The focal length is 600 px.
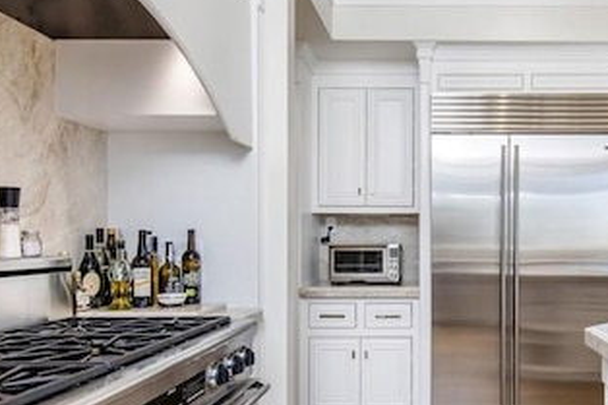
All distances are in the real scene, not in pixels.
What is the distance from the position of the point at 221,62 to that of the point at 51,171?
0.70 m

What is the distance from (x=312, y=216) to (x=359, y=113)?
771 millimetres

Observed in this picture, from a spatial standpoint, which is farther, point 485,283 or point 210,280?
point 485,283

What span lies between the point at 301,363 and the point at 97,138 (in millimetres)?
1803

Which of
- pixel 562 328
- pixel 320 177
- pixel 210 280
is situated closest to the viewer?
pixel 210 280

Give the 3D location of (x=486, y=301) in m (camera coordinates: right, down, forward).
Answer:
(1.11, 0.60, 3.51)

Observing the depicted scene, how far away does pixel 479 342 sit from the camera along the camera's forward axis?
3.51 m

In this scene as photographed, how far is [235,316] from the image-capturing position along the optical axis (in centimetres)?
228

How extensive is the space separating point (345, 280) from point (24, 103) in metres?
2.31

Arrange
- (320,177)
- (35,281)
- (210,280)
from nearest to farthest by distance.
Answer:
1. (35,281)
2. (210,280)
3. (320,177)

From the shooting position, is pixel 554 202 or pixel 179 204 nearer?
pixel 179 204

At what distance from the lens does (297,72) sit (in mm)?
3930

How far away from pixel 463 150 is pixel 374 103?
31.6 inches

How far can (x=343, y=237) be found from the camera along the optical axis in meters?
4.37

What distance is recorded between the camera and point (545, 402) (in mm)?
3380

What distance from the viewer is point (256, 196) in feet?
8.61

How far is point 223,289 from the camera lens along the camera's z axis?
2.62 m

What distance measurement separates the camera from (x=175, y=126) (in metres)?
2.58

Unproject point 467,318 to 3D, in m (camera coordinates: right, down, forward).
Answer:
(1.00, 0.71, 3.53)

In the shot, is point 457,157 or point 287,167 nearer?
point 287,167

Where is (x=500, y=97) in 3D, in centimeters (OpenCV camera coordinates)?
(121, -65, 360)

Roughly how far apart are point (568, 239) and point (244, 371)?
2266 millimetres

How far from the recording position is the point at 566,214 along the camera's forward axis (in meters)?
3.44
